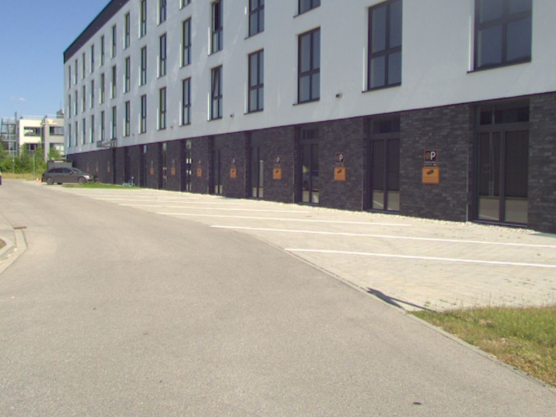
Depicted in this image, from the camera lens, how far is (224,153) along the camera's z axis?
27.1 metres

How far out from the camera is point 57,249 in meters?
9.66

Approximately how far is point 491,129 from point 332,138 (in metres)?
6.02

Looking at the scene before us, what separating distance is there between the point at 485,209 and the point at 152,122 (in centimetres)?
2569

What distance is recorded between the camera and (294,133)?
72.1 feet

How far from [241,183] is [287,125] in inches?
176

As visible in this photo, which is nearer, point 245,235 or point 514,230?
point 245,235

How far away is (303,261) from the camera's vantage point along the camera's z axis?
875 cm

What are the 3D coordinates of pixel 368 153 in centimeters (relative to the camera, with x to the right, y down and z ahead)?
(273, -166, 1840)

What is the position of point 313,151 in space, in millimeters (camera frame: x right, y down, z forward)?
(1216, -1977, 21325)

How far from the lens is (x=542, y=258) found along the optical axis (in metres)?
8.98

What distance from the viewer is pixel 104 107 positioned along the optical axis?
4767cm

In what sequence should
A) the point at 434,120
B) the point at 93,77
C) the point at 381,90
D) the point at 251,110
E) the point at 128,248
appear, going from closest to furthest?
1. the point at 128,248
2. the point at 434,120
3. the point at 381,90
4. the point at 251,110
5. the point at 93,77

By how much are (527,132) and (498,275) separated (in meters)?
7.41

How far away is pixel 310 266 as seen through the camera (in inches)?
330

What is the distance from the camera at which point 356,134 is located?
18.5 metres

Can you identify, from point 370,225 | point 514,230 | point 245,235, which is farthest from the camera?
point 370,225

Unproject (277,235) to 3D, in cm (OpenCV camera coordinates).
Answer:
(-4, 53, 1196)

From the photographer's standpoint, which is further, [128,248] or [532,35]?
[532,35]

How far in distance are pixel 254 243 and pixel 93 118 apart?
1756 inches

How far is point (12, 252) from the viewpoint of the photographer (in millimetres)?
9235

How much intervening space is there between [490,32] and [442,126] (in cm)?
244

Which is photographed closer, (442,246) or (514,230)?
(442,246)
